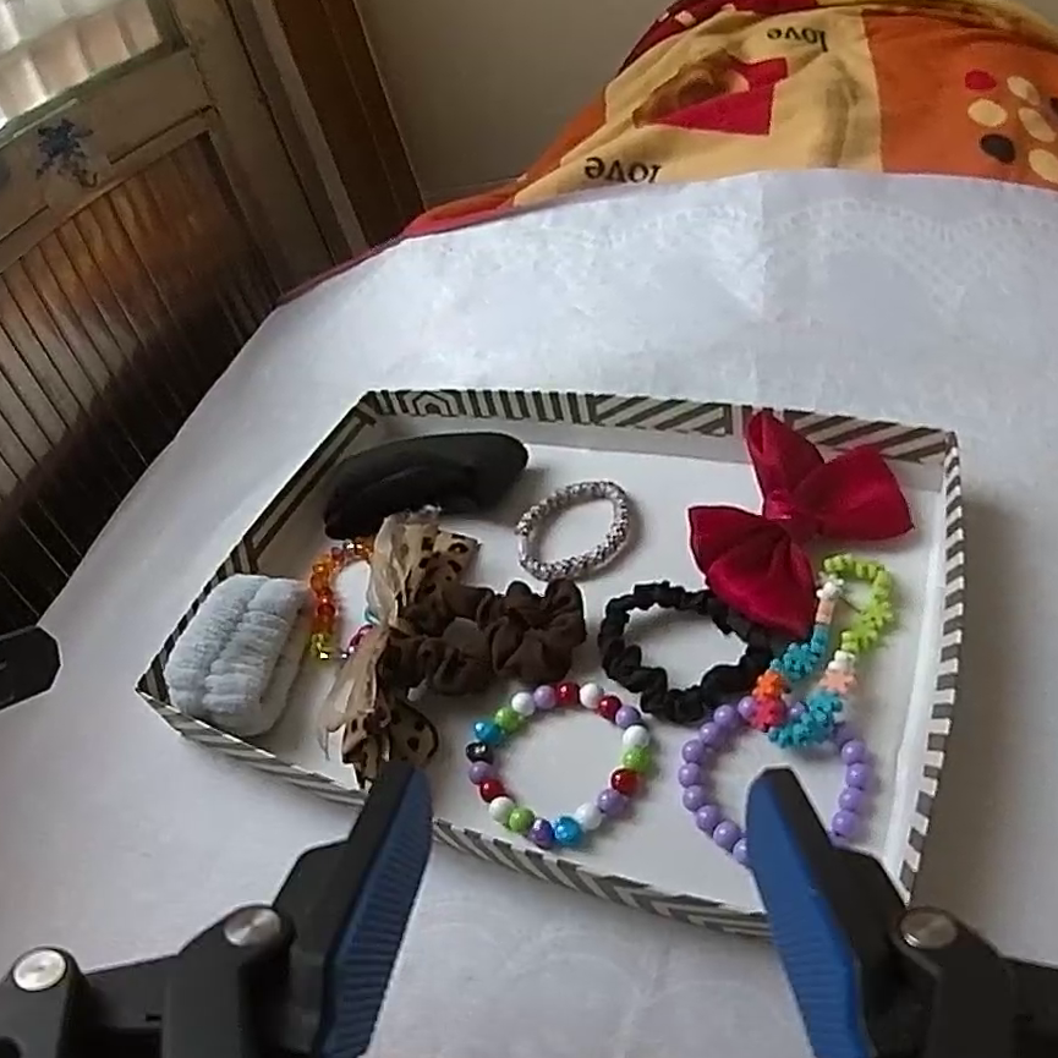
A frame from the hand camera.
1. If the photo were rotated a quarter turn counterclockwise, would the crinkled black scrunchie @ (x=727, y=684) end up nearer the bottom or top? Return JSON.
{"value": "top"}
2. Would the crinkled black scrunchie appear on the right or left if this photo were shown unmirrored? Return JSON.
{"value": "right"}
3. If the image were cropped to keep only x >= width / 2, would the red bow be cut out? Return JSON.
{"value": "no"}
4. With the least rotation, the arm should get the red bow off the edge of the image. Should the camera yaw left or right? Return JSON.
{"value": "left"}
